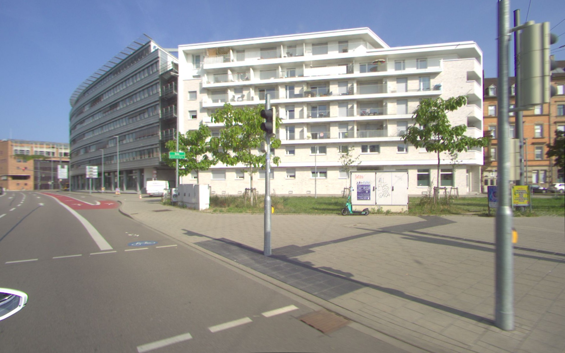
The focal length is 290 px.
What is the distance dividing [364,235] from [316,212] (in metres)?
5.40

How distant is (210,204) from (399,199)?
1152cm

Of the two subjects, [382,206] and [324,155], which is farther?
[324,155]

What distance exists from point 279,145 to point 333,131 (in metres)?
24.5

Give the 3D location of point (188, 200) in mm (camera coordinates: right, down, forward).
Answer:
(-5509, 1023, 16916)

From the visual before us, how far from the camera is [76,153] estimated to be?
257 feet

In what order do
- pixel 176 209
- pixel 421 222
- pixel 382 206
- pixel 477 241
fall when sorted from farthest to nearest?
pixel 176 209, pixel 382 206, pixel 421 222, pixel 477 241

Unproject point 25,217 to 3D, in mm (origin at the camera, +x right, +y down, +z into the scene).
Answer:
(-12087, 1595, 13560)

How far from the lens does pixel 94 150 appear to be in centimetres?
6588

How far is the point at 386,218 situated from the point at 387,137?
28281 mm

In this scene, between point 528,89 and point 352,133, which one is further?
point 352,133

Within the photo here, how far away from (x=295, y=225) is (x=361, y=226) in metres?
2.25

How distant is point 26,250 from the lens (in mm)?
6776

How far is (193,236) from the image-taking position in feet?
29.1

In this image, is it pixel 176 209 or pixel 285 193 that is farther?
pixel 285 193

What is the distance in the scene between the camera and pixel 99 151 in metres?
56.9

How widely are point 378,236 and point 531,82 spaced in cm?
563

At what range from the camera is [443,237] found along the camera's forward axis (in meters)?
7.75

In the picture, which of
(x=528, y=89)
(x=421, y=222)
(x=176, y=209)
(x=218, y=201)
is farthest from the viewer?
(x=218, y=201)

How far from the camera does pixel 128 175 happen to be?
55.4 m

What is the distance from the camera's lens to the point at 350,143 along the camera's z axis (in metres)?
38.8

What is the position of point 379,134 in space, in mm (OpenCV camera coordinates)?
(12850, -6031, 38358)

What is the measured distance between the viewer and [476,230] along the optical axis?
9100 mm
